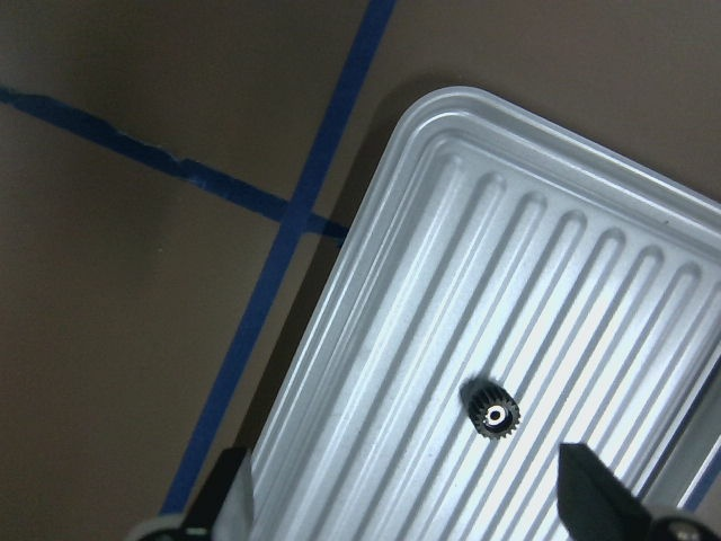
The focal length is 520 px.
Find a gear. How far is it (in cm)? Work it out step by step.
Location: (493, 411)
Opposite edges: (473, 393), (511, 431)
Size in pixels = √((511 - 473)² + (431 - 393)²) = 54 px
Real size ≈ 2.3 cm
Distance from the camera = focal length · real size / size in pixels = 520 · 2.3 / 54 = 22.1 cm
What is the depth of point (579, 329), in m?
0.240
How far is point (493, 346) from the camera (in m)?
0.239
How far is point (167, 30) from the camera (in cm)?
20.7
